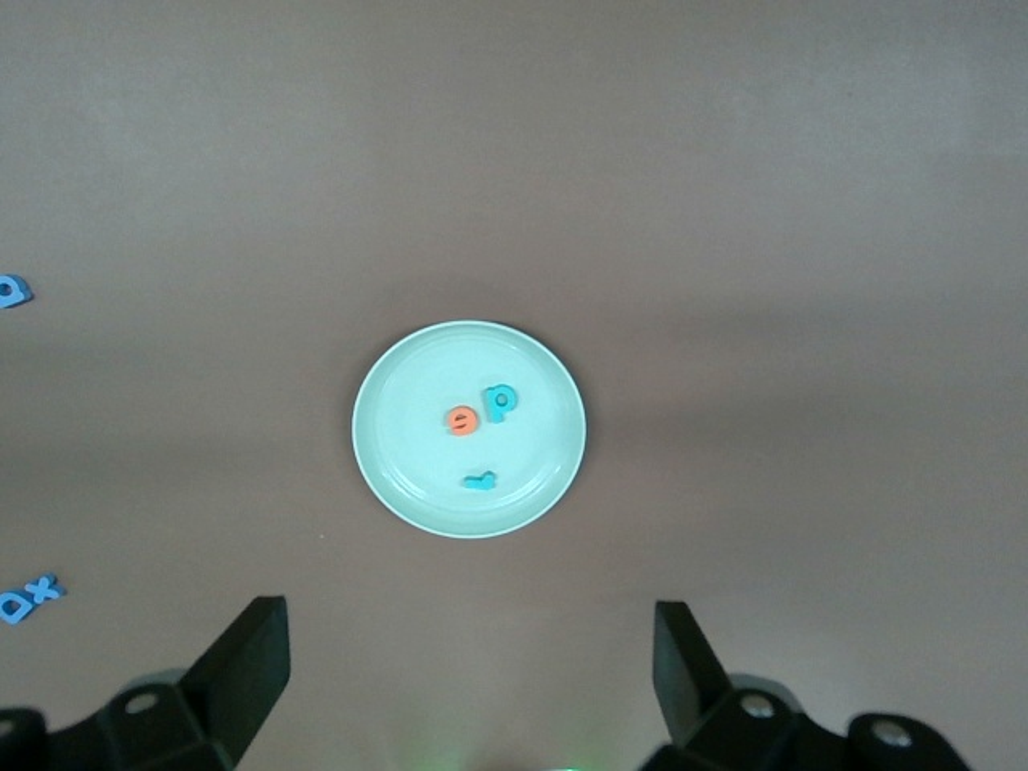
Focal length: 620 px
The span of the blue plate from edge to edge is 198 millimetres.
